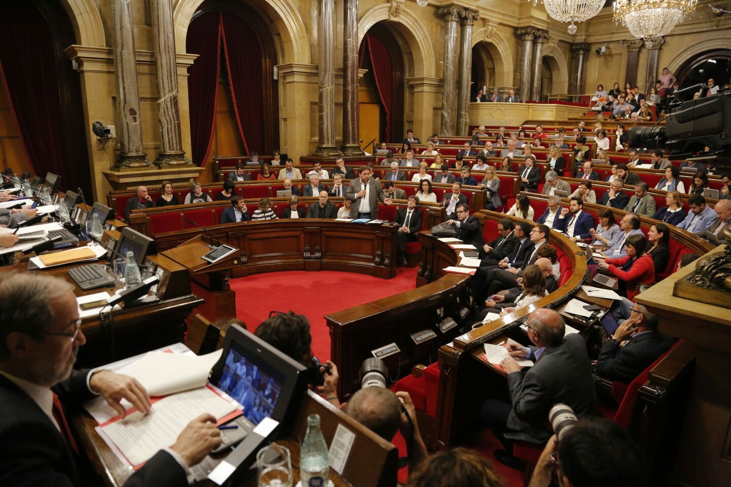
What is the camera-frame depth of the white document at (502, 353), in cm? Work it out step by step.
Opposite edges: (485, 356), (532, 362)
True size parallel to the image plane ≈ 26.7 cm
Size in the image = √((532 - 485)² + (362 - 356)²) = 47 px
Focal length ≈ 490 px
Distance from the camera = focal length × true size / size in the image = 490 × 26.7 / 47 = 278.4 cm
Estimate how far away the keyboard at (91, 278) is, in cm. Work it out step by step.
Opposite edges: (67, 271), (115, 281)
True size parallel to the image plane ≈ 26.7 cm
Size in the image = √((115 - 67)² + (281 - 271)²) = 49 px
Distance from the camera = focal length × true size / size in the image = 490 × 26.7 / 49 = 267.0 cm
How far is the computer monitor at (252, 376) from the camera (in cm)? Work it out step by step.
Opposite edges: (217, 360), (296, 409)
True size parallel to the image plane ≈ 27.1 cm
Size in the image = √((296 - 217)² + (409 - 360)²) = 93 px
Distance from the camera = focal length × true size / size in the image = 490 × 27.1 / 93 = 142.8 cm
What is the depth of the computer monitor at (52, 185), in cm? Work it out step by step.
Opposite edges: (56, 174), (49, 195)
True size parallel to the image plane ≈ 25.8 cm
Size in the image = √((56 - 49)² + (195 - 174)²) = 22 px
Distance from the camera = focal length × true size / size in the image = 490 × 25.8 / 22 = 574.6 cm
